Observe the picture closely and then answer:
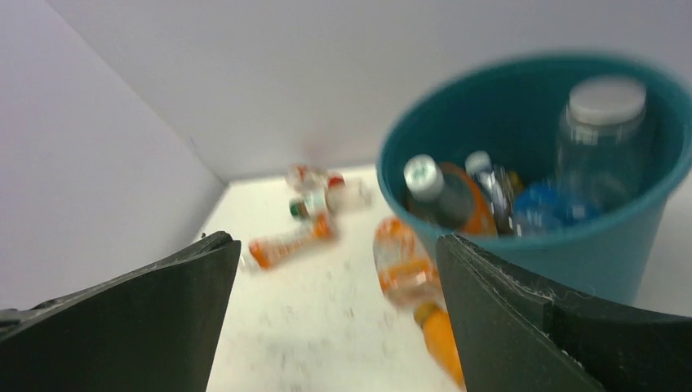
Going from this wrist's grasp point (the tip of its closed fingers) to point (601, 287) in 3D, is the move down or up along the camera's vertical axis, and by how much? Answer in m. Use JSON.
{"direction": "down", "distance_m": 0.056}

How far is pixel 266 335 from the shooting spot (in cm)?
61.7

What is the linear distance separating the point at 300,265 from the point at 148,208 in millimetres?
446

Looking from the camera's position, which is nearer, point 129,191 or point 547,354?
point 547,354

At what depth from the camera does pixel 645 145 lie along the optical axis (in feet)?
0.92

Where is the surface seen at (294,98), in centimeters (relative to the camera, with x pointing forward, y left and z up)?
(73.2, 10.0, 20.0)

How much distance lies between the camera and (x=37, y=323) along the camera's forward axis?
5.2 cm

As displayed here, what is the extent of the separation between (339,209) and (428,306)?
12.03 inches

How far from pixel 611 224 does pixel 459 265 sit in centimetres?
16.0

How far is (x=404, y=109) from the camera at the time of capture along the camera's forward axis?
673 millimetres

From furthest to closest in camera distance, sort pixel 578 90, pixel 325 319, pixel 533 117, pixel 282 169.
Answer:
pixel 282 169 → pixel 325 319 → pixel 533 117 → pixel 578 90

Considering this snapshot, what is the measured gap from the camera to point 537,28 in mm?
500

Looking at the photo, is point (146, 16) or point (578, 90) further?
point (146, 16)

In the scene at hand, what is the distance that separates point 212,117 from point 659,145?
82.2 centimetres

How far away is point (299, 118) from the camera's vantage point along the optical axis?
0.77 meters

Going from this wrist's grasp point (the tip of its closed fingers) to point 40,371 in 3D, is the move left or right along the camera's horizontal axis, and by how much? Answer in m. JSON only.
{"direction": "left", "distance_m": 0.045}

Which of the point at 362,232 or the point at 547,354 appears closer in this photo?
the point at 547,354

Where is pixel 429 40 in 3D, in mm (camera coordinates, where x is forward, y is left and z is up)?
(560, -137, 246)

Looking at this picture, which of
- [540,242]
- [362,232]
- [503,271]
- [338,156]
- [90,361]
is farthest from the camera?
[338,156]

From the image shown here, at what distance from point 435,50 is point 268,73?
32.8 centimetres

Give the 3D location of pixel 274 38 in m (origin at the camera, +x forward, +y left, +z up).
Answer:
(0.641, 0.125, 0.285)

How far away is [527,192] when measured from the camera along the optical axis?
384 millimetres

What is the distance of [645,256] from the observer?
0.940 ft

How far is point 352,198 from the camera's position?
28.26 inches

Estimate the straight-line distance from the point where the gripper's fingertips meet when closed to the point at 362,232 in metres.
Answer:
0.54

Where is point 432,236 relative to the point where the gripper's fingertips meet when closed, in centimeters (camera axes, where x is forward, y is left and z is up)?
(12.2, -7.1, -1.3)

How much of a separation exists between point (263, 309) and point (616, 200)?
56.5 cm
